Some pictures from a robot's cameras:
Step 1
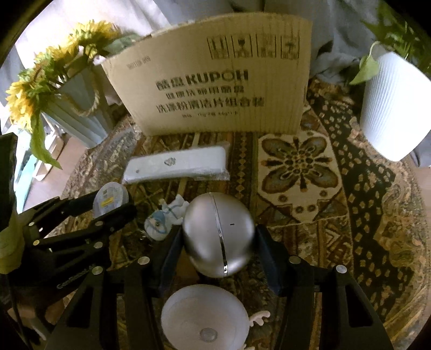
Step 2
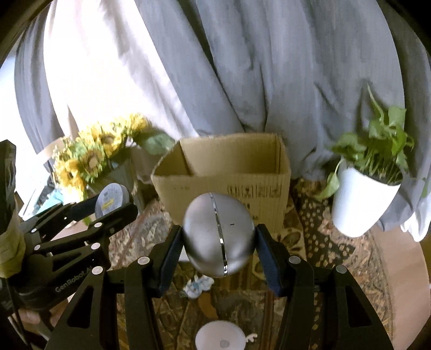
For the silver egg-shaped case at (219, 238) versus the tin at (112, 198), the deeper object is the tin.
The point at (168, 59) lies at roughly 26.7 cm from the camera.
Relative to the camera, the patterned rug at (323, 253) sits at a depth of 25.1 cm.
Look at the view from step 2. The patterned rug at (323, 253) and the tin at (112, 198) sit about 34.7 cm from each other.
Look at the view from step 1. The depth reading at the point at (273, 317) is 10.3 cm.
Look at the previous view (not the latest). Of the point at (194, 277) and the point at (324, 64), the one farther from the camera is the point at (324, 64).
